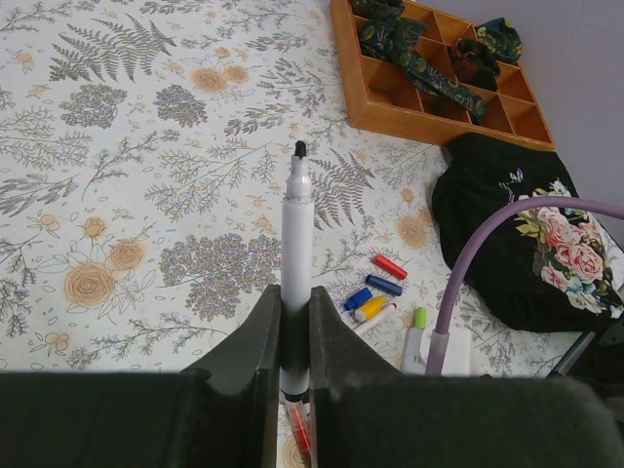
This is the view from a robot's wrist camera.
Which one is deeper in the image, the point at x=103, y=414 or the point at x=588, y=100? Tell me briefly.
The farther one is the point at x=588, y=100.
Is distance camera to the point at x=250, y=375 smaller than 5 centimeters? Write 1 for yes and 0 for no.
0
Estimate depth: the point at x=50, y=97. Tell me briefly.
Its depth is about 41.9 centimeters.
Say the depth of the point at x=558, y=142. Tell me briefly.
It's 77.2 centimeters away.
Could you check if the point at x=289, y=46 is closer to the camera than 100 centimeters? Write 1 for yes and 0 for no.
1
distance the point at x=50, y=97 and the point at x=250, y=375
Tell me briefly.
Straight line: 46.1 centimeters.
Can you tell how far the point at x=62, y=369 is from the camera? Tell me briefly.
It's 31.9 centimeters away.
